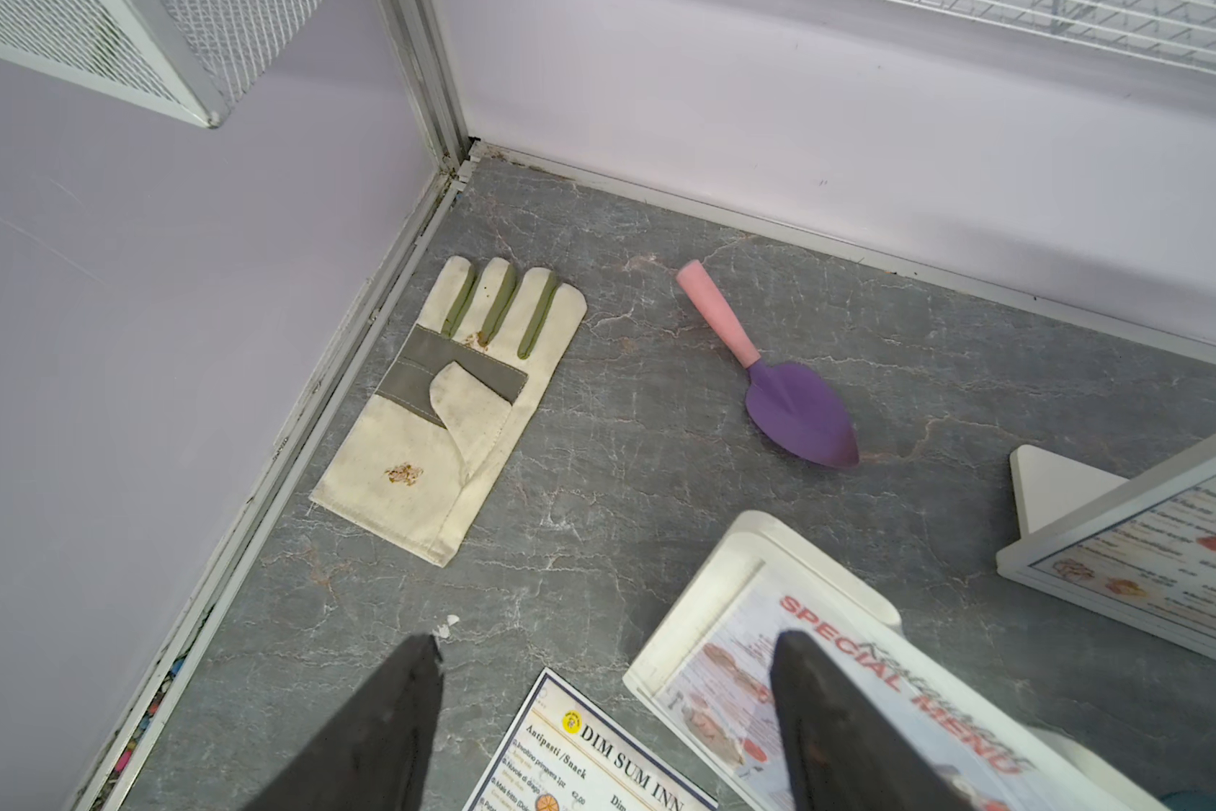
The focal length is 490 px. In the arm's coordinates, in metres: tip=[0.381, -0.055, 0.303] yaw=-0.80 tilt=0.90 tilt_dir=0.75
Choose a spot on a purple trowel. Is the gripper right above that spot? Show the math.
Purple trowel: pixel (798, 410)
Spot straight below the gripper: (586, 637)
Gap right in the image ≈ 0.181 m
Gap up in the image ≈ 0.164 m
Image right, in the arm's axes = (cos(yaw), sin(yaw)) = (cos(-0.80), sin(-0.80)) = (0.697, -0.717)
Image up, in the arm's axes = (-sin(yaw), cos(yaw)) = (0.717, 0.697)
Move = gap right × image right + gap up × image up = 0.181 × (0.697, -0.717) + 0.164 × (0.717, 0.697) = (0.244, -0.015) m
New position = tip + move = (0.381, -0.055) + (0.244, -0.015) = (0.625, -0.070) m
Distance to move = √(0.244² + (-0.015)²) = 0.244 m
Lined up (within 0.02 m)? 0.244 ≥ 0.02, so no
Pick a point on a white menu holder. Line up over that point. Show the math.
White menu holder: pixel (1158, 548)
Spot straight below the gripper: (586, 637)
Gap right in the image ≈ 0.363 m
Gap up in the image ≈ 0.046 m
Image right, in the arm's axes = (cos(yaw), sin(yaw)) = (cos(-0.80), sin(-0.80)) = (0.697, -0.717)
Image up, in the arm's axes = (-sin(yaw), cos(yaw)) = (0.717, 0.697)
Move = gap right × image right + gap up × image up = 0.363 × (0.697, -0.717) + 0.046 × (0.717, 0.697) = (0.286, -0.228) m
New position = tip + move = (0.381, -0.055) + (0.286, -0.228) = (0.667, -0.283) m
Distance to move = √(0.286² + (-0.228)²) = 0.366 m
Lined up already (within 0.02 m)? 0.366 ≥ 0.02, so no
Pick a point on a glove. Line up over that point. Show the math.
Glove: pixel (418, 461)
Spot straight below the gripper: (586, 637)
Gap right in the image ≈ -0.141 m
Gap up in the image ≈ 0.125 m
Image right, in the arm's axes = (cos(yaw), sin(yaw)) = (cos(-0.80), sin(-0.80)) = (0.697, -0.717)
Image up, in the arm's axes = (-sin(yaw), cos(yaw)) = (0.717, 0.697)
Move = gap right × image right + gap up × image up = -0.141 × (0.697, -0.717) + 0.125 × (0.717, 0.697) = (-0.009, 0.188) m
New position = tip + move = (0.381, -0.055) + (-0.009, 0.188) = (0.372, 0.133) m
Distance to move = √((-0.009)² + 0.188²) = 0.188 m
Lined up already (within 0.02 m)? 0.188 ≥ 0.02, so no
